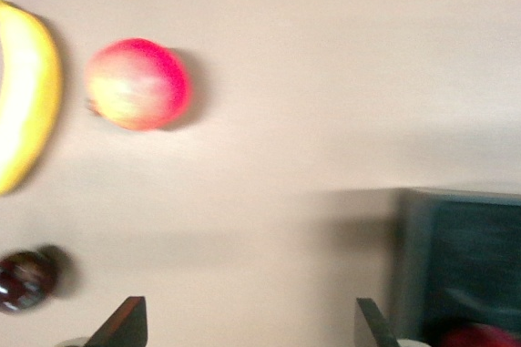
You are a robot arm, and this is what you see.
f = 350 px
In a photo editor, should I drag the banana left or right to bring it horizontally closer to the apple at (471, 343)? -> right
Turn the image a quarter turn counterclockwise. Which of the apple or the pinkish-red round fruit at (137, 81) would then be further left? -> the pinkish-red round fruit
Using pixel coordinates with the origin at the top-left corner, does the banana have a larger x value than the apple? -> no
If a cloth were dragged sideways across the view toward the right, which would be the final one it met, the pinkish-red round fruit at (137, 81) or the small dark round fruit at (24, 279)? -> the pinkish-red round fruit
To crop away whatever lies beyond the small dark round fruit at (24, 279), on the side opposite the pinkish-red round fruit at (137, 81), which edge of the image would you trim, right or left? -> left
